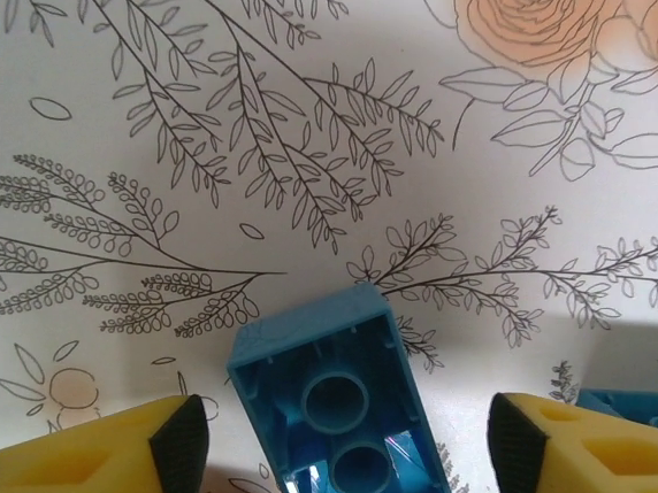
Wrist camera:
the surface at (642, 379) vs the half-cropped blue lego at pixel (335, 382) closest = The half-cropped blue lego at pixel (335, 382).
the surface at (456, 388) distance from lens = 11.1 cm.
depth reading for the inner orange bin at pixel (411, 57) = Not in frame.
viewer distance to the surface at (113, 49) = 9.1 cm.
